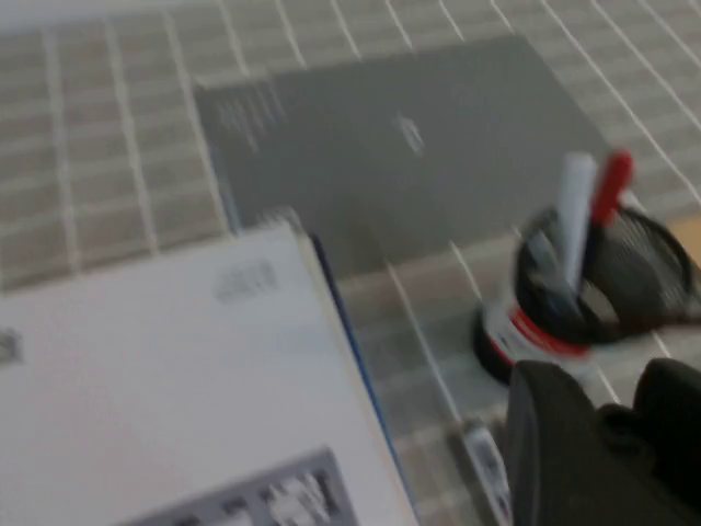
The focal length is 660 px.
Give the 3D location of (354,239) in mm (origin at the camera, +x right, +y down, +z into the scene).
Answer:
(7, -23, 455)

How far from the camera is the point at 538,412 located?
0.090 meters

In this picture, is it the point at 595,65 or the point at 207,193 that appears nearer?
the point at 207,193

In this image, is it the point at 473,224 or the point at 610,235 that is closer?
the point at 610,235

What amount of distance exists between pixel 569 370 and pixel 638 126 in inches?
10.44

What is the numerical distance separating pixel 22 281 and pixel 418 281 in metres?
0.255

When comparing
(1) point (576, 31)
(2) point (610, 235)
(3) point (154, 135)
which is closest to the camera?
(2) point (610, 235)

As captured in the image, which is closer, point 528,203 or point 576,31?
point 528,203

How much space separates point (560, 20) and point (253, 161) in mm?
315

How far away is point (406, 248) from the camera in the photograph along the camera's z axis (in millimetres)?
452

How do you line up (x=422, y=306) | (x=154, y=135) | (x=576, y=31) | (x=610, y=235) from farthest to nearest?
(x=576, y=31) → (x=154, y=135) → (x=422, y=306) → (x=610, y=235)

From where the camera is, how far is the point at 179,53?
55.9 centimetres

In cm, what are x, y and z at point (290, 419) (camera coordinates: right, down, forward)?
(-2.6, 7.3, 32.8)

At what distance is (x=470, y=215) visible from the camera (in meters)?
0.471

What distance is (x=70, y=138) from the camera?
499 mm

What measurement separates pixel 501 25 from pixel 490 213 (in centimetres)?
21.5

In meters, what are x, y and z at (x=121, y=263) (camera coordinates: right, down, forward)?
(-0.146, -0.006, 0.437)

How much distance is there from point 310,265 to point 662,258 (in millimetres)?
182

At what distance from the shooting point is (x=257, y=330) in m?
0.355

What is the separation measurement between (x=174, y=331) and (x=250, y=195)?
15.0cm

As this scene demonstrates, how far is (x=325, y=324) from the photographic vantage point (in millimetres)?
359

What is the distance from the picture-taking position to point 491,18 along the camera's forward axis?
596mm

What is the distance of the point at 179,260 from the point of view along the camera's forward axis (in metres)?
0.378
